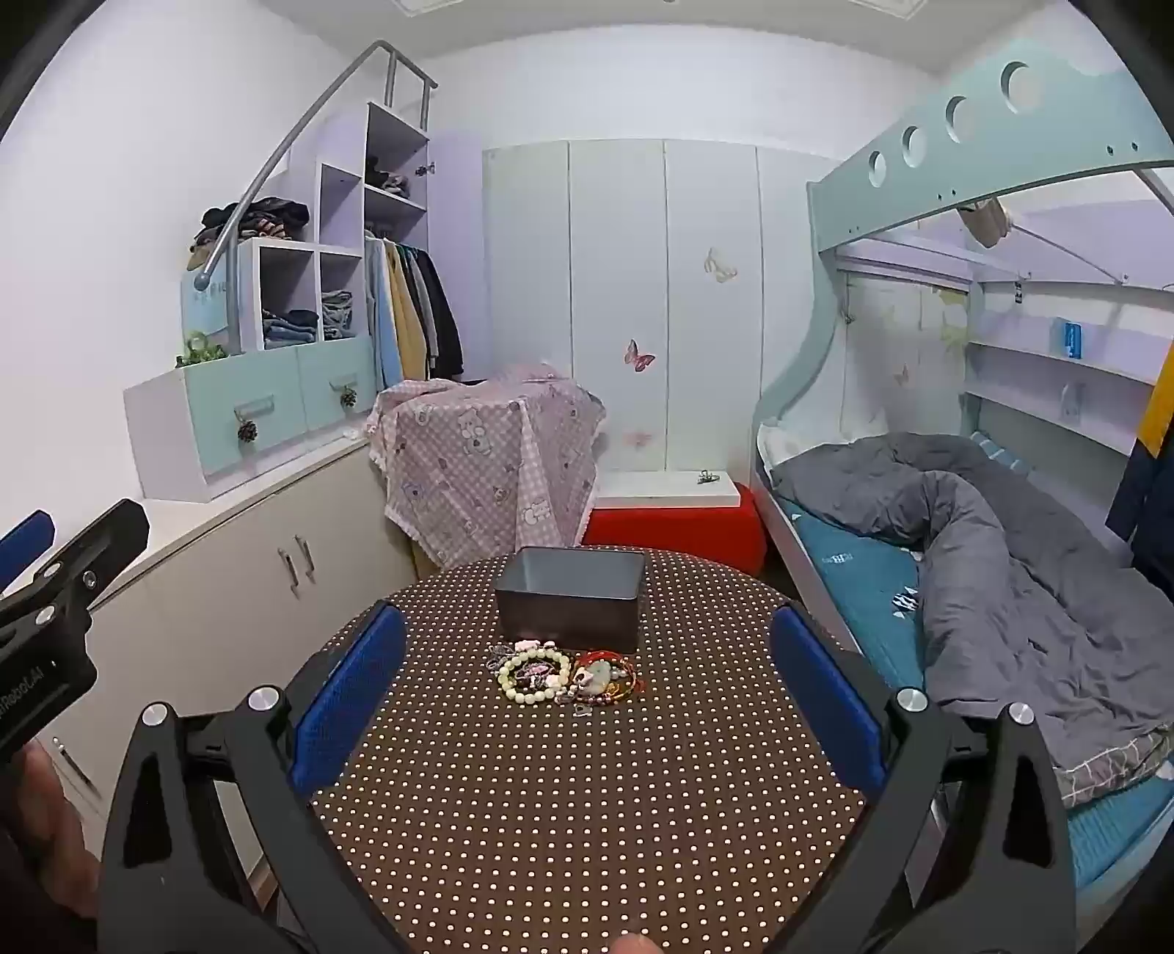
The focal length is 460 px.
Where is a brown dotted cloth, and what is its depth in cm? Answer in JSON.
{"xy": [682, 813], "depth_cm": 24.8}
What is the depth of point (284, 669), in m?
0.79
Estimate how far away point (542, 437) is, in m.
1.27
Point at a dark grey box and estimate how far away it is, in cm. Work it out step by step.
Location: (572, 597)
Opposite edges: (495, 592), (639, 603)
Span in the image = √((639 − 495)² + (603 − 592)²) = 144 px
Physical span ≈ 14.1 cm
Distance from the camera = focal length × physical span / span in the image = 460 × 14.1 / 144 = 45.0 cm
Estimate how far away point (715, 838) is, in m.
0.22
